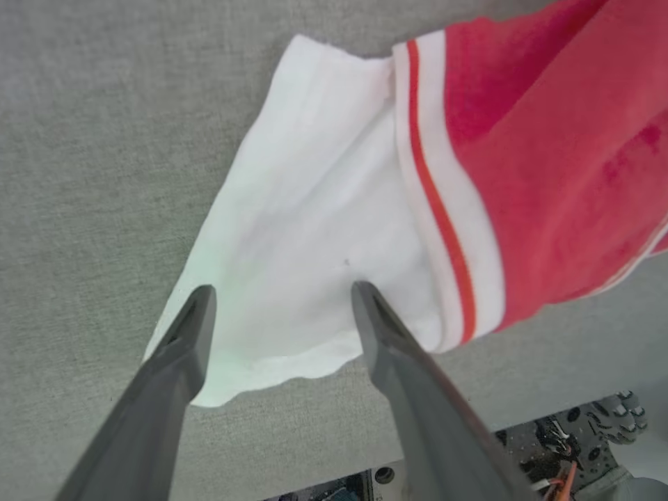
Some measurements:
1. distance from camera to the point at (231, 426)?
The point at (231, 426) appears at a camera distance of 15.9 centimeters.
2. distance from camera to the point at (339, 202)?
The point at (339, 202) appears at a camera distance of 11.8 centimeters.
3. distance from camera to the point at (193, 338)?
The point at (193, 338) appears at a camera distance of 7.6 centimeters.
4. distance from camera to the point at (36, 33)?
The point at (36, 33) appears at a camera distance of 9.2 centimeters.
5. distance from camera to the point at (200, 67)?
The point at (200, 67) appears at a camera distance of 10.6 centimeters.
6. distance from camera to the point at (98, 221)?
The point at (98, 221) appears at a camera distance of 11.2 centimeters.
